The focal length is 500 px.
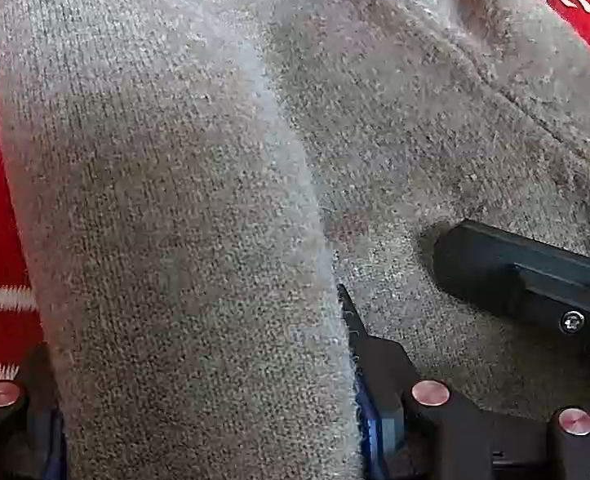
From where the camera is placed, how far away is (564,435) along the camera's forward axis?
0.238 feet

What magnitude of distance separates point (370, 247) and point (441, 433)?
62 mm

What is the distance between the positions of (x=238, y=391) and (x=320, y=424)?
1.5 cm

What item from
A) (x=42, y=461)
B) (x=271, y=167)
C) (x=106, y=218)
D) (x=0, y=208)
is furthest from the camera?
(x=0, y=208)

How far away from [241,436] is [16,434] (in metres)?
0.037

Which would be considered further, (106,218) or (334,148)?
(334,148)

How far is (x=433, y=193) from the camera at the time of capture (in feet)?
0.460

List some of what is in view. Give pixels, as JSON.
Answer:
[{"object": "grey knit garment", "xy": [213, 116]}]

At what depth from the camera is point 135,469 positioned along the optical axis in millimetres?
74

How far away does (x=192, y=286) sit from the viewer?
91 mm

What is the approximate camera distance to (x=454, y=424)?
7.7 cm

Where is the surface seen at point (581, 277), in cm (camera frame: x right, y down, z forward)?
(6.4, 1.0, 10.0)

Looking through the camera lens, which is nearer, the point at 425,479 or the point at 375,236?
the point at 425,479

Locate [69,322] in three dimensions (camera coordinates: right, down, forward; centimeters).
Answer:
(-4.0, 1.6, 8.3)

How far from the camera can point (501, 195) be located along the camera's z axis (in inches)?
5.51

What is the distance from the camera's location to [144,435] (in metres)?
0.077

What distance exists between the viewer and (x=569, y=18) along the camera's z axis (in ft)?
1.550

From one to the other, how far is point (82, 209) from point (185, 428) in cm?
4.5
